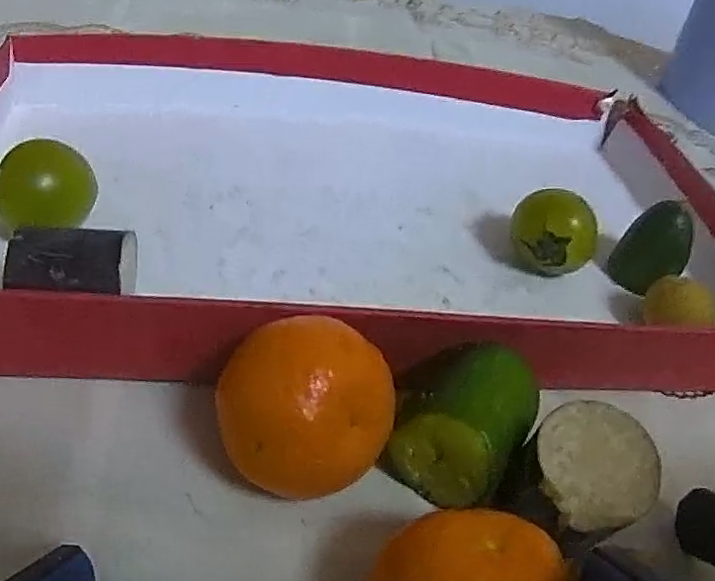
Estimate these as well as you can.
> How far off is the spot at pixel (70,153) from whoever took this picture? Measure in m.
0.228 metres
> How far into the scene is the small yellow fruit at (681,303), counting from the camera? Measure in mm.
247 millimetres
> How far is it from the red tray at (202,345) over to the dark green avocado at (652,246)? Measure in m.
0.182 metres
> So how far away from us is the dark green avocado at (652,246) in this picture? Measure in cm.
27.6 centimetres
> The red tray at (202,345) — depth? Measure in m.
0.188 metres
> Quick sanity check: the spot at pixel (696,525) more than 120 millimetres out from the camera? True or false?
true
